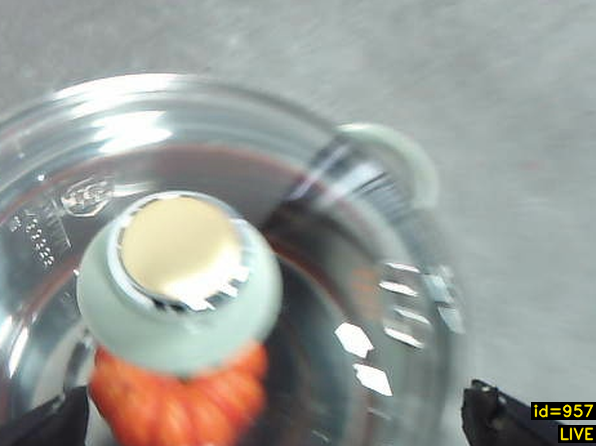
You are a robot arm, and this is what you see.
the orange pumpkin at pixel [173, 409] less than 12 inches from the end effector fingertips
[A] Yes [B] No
A
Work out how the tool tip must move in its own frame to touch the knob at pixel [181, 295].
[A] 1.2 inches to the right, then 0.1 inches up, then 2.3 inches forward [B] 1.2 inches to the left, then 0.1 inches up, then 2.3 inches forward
B
